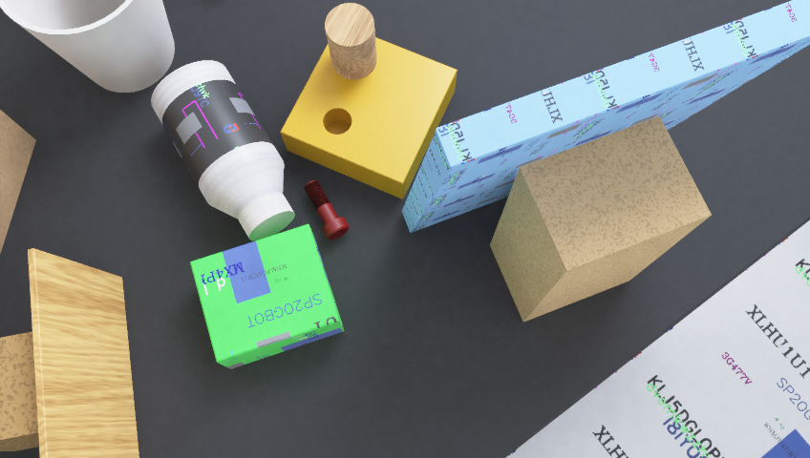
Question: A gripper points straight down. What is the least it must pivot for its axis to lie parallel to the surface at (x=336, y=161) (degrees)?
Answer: 0

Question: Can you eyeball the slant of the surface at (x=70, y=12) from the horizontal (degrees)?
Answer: 82

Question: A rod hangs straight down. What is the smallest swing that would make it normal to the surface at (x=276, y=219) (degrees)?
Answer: 89

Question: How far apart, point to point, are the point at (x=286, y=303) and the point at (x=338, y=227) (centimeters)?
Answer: 6.0

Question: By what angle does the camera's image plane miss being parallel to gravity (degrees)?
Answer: 73

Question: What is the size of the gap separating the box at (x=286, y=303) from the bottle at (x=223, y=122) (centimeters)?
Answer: 0.5

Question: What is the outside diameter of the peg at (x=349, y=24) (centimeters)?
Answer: 2.8

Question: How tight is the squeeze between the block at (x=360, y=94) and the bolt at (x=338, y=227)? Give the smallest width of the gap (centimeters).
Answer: 1.3

